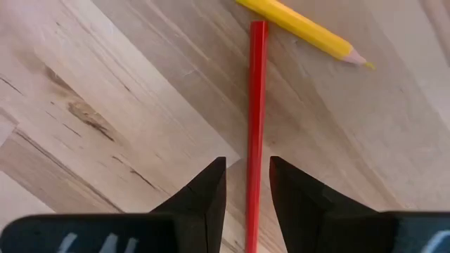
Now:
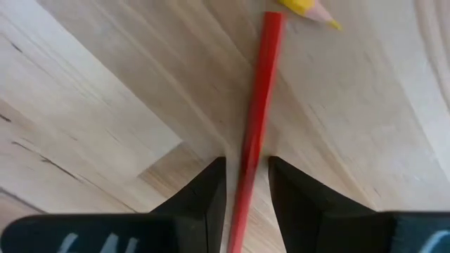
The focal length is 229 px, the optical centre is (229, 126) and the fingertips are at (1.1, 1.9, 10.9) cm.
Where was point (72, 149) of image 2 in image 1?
[153, 162]
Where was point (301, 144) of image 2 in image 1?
[343, 163]
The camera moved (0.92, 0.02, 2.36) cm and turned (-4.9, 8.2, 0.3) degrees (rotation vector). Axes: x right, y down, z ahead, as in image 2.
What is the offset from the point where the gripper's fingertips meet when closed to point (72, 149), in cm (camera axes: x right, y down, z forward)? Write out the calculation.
In image 1: (153, 162)
Lens distortion: small
Corrected for the turn = (153, 162) rotated by (4.9, -8.2, -0.3) degrees = (116, 144)
Parallax in x = 116 - 72 = 44 px
Pixels from centre = 116 - 229 = -113 px
Depth = (focal length · move right - pixels from centre · move ahead) / parallax = (229 · 0.92 - (-113) · 2.36) / 44 = (210.68 - (-266.68)) / 44 = 477.36 / 44 = 10.8 cm
Right of the camera = (x - centre x) · depth / focal length = (72 - 229) · 10.8 / 229 = -7.4 cm
Down from the camera = (y - centre y) · depth / focal length = (149 - 126) · 10.8 / 229 = 1.1 cm
Offset = (right, down, depth) - fingertips = (-7.4, 1.1, 10.8) - (1.1, 1.9, 10.9) = (-8.5, -0.8, -0.1) cm
Is that point where the fingertips would close? no
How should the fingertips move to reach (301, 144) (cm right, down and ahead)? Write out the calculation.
In image 1: (343, 163)
Lens distortion: small
Corrected for the turn = (343, 163) rotated by (4.9, -8.2, -0.3) degrees = (304, 141)
Parallax in x = 304 - 301 = 3 px, too small to triangulate
Depth by eye ≈ 10.3 cm
Right of the camera = (x - centre x) · depth / focal length = (301 - 229) · 10.3 / 229 = 3.2 cm
Down from the camera = (y - centre y) · depth / focal length = (144 - 126) · 10.3 / 229 = 0.8 cm
Offset = (right, down, depth) - fingertips = (3.2, 0.8, 10.3) - (1.1, 1.9, 10.9) = (2.1, -1.1, -0.6) cm
Is that point where the fingertips would close? maybe
